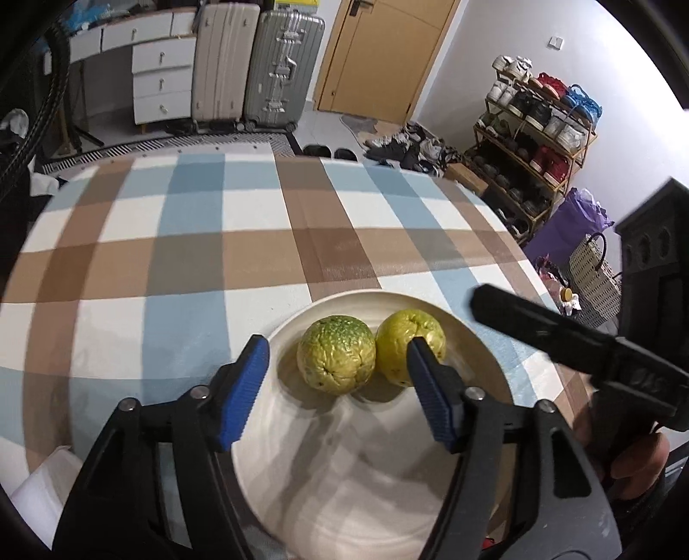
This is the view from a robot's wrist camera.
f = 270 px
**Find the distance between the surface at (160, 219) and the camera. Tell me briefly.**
Somewhere near 0.205 meters.

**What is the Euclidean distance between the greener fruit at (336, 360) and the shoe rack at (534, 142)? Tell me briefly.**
roughly 1.594 meters

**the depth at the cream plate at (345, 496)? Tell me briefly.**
That's 0.112 meters.

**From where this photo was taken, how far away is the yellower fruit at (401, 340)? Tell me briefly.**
Looks like 0.141 meters.

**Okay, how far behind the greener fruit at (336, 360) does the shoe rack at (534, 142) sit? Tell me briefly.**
By about 0.899 meters.

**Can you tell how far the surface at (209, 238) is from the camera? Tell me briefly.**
It's about 0.209 meters away.

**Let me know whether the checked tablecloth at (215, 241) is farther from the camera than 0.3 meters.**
no

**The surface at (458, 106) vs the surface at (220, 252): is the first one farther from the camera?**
yes

